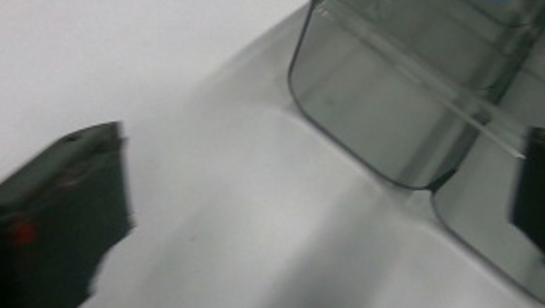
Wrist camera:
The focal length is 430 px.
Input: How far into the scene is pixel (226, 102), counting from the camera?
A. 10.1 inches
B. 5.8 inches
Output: B. 5.8 inches
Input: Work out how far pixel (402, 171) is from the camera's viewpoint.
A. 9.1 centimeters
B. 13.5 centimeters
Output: B. 13.5 centimeters
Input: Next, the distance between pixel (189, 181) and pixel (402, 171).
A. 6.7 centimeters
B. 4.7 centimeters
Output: A. 6.7 centimeters
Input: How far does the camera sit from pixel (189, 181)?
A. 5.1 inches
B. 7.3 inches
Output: A. 5.1 inches
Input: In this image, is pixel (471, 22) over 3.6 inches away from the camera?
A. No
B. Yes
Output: B. Yes
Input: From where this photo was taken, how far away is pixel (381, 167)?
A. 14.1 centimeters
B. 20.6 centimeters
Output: A. 14.1 centimeters
